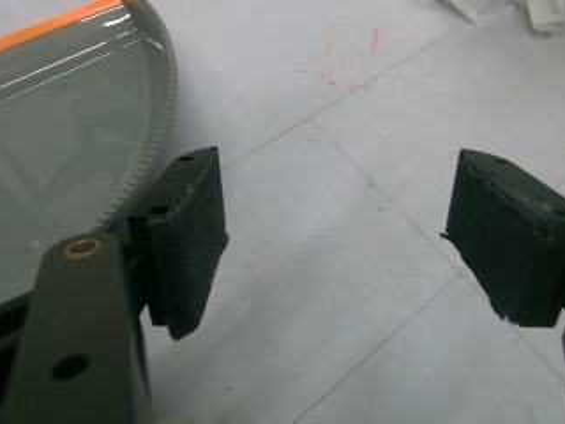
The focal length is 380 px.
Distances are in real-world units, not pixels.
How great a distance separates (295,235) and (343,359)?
0.048 metres

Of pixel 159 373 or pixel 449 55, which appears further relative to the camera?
pixel 449 55

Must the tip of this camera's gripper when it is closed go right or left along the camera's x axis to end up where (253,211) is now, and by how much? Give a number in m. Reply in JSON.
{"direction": "left", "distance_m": 0.025}

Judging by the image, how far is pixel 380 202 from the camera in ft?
0.506

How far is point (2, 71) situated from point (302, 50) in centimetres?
14.0

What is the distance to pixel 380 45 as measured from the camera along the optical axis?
0.631 ft

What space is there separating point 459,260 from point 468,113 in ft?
0.241

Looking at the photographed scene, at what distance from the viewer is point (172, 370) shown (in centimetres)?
13.0

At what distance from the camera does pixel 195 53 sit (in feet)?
0.639

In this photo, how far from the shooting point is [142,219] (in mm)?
79

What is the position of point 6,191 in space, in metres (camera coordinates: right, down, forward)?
(-0.109, -0.008, 0.161)

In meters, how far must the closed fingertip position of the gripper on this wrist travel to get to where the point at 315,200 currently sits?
0.049

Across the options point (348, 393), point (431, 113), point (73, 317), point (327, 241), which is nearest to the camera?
point (73, 317)

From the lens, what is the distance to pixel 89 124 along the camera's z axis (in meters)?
0.174

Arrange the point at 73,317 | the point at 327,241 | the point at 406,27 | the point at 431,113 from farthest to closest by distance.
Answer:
1. the point at 406,27
2. the point at 431,113
3. the point at 327,241
4. the point at 73,317

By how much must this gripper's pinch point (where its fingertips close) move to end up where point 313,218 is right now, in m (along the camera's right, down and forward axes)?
(-0.001, 0.007, 0.046)

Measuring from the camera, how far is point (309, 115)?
175 millimetres

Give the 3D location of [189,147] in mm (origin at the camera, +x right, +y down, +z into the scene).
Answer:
(-39, -28, 169)

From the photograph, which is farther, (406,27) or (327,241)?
(406,27)

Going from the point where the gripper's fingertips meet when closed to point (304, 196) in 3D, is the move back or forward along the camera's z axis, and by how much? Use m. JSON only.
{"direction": "forward", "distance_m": 0.050}

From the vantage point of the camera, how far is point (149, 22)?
184 millimetres

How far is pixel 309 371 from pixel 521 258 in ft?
0.258

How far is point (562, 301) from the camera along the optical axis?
7.5 centimetres

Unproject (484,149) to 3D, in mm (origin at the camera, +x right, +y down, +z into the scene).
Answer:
(90, -28, 163)

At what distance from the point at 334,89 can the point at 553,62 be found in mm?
114

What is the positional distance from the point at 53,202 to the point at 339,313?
12.0cm

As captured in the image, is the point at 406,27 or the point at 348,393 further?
the point at 406,27
